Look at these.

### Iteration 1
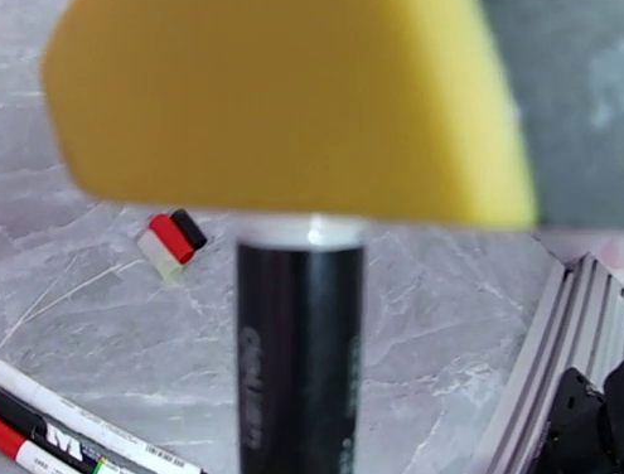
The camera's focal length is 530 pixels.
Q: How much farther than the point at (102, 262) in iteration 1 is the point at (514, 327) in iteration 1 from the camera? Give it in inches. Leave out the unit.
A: 5.1

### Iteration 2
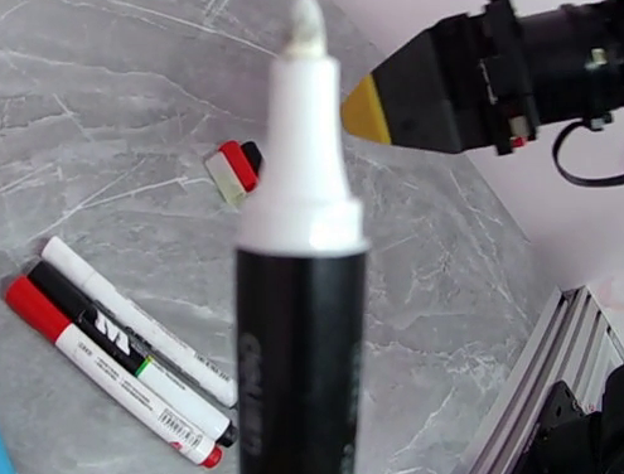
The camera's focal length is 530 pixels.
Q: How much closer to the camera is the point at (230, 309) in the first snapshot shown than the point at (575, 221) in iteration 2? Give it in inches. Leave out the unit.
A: 10.8
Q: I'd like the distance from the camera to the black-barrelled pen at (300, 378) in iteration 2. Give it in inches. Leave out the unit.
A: 2.0
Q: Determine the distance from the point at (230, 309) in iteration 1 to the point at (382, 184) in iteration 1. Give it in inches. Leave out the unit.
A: 13.9
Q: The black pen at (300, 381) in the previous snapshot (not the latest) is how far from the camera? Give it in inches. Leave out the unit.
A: 2.1
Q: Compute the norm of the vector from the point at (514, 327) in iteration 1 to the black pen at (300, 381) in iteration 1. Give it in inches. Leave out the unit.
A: 18.8
